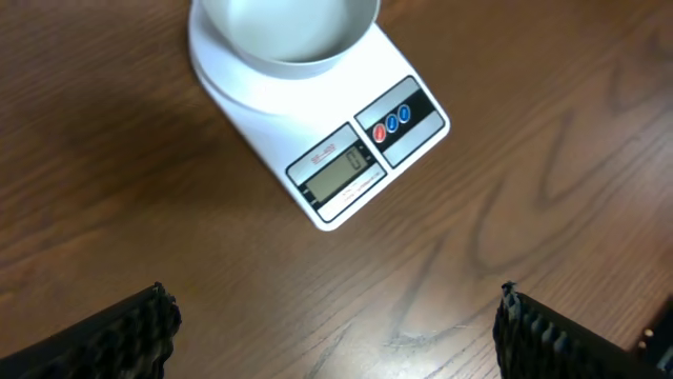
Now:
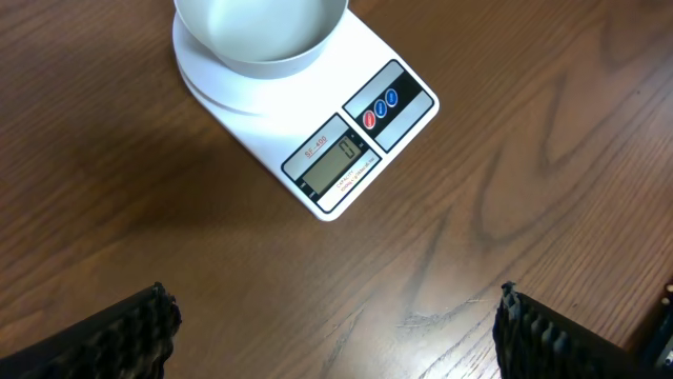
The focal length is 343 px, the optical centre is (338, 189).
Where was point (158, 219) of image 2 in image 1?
[149, 208]
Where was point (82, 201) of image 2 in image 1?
[70, 180]
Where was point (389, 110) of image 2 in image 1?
[400, 125]
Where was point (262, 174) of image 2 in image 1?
[264, 174]
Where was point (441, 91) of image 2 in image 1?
[452, 113]
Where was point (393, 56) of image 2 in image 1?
[411, 72]
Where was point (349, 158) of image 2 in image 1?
[355, 169]
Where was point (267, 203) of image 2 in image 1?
[265, 205]
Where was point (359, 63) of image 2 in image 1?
[375, 75]
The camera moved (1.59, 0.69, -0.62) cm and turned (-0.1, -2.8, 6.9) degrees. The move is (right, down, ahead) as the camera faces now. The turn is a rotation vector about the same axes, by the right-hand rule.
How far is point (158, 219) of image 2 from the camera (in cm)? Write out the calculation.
Match in image 1: (149, 208)
Lens distortion: small
Without the rotation = (149, 208) rotated by (0.1, 2.8, -6.9) degrees = (174, 228)
Parallax in x = 174 − 158 = 16 px
Pixels from centre = 174 − 338 = -164 px
Depth = (focal length × move right − pixels from centre × move ahead) / parallax = (343 × 1.59 − (-164) × (-0.62)) / 16 = (545.37 − 101.68) / 16 = 443.69 / 16 = 27.7 cm
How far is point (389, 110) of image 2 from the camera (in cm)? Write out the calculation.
Match in image 1: (400, 125)
Lens distortion: small
Without the rotation = (400, 125) rotated by (0.1, 2.8, -6.9) degrees = (409, 116)
Parallax in x = 409 − 389 = 20 px
Pixels from centre = 409 − 338 = 71 px
Depth = (focal length × move right − pixels from centre × move ahead) / parallax = (343 × 1.59 − 71 × (-0.62)) / 20 = (545.37 − (-44.02)) / 20 = 589.39 / 20 = 29.5 cm
